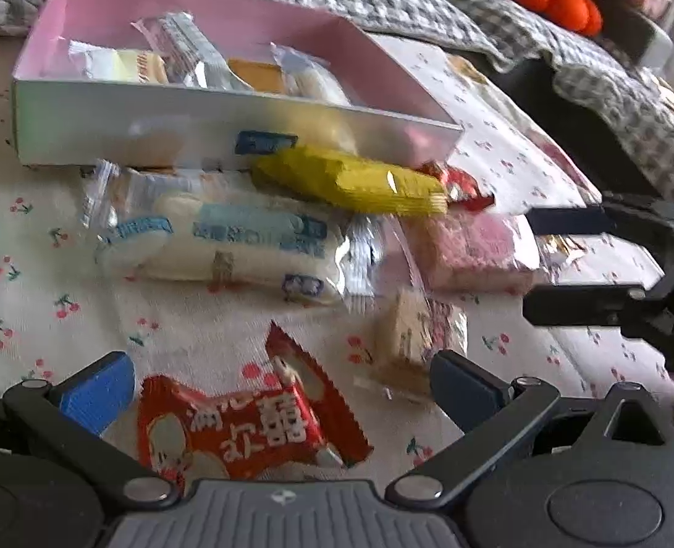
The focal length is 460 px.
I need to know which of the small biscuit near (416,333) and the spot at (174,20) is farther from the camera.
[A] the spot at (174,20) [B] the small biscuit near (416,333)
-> [A] the spot at (174,20)
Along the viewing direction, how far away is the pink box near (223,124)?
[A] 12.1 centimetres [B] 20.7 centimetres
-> [B] 20.7 centimetres
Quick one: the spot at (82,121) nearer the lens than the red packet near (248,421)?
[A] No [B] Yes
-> [A] No
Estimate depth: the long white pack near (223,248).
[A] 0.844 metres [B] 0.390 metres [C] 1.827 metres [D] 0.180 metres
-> [D] 0.180 metres
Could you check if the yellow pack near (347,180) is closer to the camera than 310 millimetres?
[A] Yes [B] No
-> [A] Yes
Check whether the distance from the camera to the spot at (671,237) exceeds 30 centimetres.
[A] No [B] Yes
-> [A] No
